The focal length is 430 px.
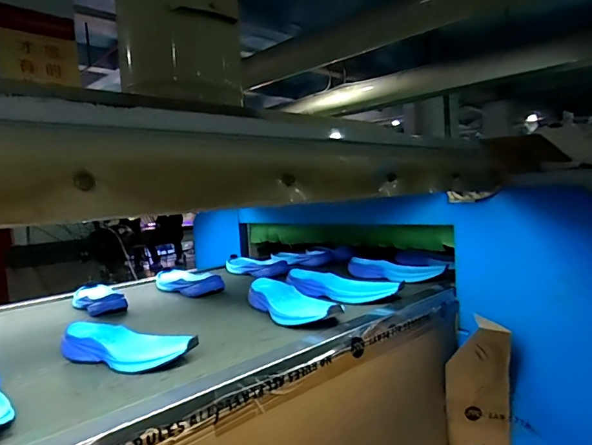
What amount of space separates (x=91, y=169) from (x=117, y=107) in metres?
0.07

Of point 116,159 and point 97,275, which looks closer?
point 116,159

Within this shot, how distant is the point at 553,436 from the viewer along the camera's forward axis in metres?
0.88

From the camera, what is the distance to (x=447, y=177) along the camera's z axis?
2.498ft

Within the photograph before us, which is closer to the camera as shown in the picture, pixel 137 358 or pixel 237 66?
pixel 137 358

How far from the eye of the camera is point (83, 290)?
1075mm

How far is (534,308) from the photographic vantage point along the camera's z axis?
2.888 feet

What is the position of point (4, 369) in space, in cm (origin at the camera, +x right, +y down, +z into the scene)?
(-43.3, 21.9, 64.2)

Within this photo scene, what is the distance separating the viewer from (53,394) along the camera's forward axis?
1.813ft

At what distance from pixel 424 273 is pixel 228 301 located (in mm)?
516

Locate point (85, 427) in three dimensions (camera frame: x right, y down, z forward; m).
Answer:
(-0.231, 0.225, 0.474)

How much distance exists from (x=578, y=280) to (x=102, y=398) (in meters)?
0.83

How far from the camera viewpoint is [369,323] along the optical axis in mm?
759

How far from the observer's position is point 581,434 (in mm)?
848

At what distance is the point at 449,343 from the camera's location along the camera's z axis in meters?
0.97

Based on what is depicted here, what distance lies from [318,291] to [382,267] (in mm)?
254

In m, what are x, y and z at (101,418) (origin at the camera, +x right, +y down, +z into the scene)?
(-0.220, 0.220, 0.487)

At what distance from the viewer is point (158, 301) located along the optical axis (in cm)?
103.8

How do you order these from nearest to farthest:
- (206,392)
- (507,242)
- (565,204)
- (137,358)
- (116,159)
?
(116,159)
(206,392)
(137,358)
(565,204)
(507,242)

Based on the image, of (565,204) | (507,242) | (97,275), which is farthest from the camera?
(97,275)

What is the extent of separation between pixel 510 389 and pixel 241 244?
101.0 cm

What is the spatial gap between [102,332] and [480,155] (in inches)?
30.66

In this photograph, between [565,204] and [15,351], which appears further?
[565,204]
